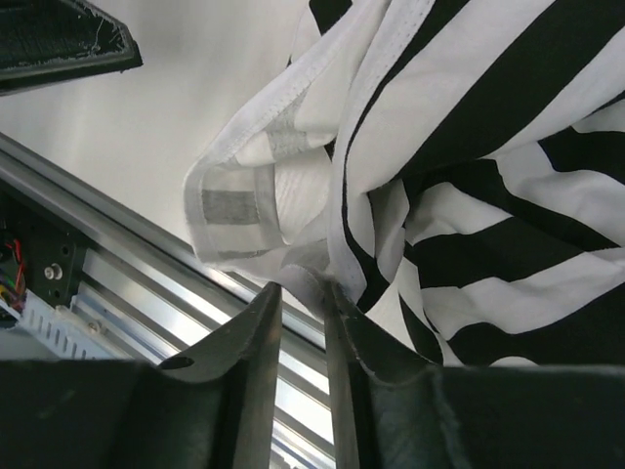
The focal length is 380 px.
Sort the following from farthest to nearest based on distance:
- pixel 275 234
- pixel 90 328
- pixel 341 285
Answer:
pixel 90 328 → pixel 275 234 → pixel 341 285

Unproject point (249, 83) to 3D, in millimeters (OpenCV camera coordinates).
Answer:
(-37, -90, 221)

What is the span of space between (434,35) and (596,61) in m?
0.05

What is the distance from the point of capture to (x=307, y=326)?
0.23 metres

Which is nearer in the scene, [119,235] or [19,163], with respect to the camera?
[119,235]

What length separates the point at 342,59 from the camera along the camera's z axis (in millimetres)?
132

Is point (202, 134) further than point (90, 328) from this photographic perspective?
No

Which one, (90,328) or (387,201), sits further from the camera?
(90,328)

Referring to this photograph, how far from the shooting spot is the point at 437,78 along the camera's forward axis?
11.2 cm

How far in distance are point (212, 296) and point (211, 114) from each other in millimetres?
118

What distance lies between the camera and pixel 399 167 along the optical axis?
0.12m

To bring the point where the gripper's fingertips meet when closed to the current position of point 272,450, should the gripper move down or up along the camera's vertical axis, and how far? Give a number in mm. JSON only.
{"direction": "down", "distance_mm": 124}

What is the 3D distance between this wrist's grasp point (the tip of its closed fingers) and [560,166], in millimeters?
116

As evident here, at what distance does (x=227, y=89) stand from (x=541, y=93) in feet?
0.57

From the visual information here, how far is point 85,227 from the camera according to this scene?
0.951 ft

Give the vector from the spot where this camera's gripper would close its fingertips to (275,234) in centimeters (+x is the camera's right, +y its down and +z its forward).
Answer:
(-1.7, -2.2, 6.5)

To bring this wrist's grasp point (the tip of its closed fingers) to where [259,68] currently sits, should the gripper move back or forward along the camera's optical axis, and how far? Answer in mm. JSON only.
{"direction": "forward", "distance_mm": 69}

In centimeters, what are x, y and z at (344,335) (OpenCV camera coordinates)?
(0.8, 2.4, 9.6)

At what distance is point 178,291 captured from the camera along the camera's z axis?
0.27 metres

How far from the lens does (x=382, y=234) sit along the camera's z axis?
0.14 meters

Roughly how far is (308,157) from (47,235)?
9.12 inches

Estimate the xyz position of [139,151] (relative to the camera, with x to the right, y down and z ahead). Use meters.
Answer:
(-0.120, -0.059, 0.263)

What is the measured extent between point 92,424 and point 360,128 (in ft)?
0.35

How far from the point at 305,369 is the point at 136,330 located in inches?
5.53

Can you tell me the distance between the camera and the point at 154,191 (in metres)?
0.26

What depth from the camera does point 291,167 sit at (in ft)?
0.70

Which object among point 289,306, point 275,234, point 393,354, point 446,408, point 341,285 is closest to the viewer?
point 446,408
